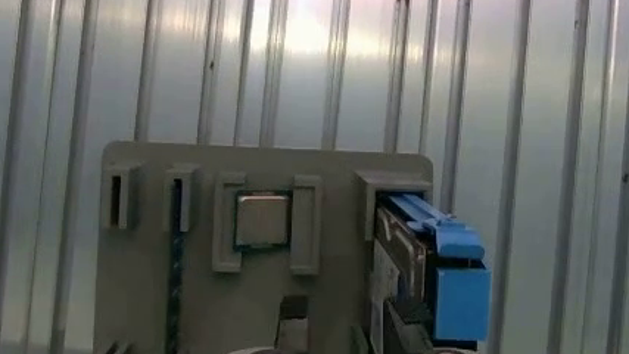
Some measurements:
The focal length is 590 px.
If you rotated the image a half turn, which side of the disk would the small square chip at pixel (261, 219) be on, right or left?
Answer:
right
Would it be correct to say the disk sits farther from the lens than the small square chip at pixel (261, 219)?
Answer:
no
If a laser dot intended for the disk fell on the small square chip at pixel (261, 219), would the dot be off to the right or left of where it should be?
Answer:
left
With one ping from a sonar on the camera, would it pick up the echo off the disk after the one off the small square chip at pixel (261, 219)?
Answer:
no
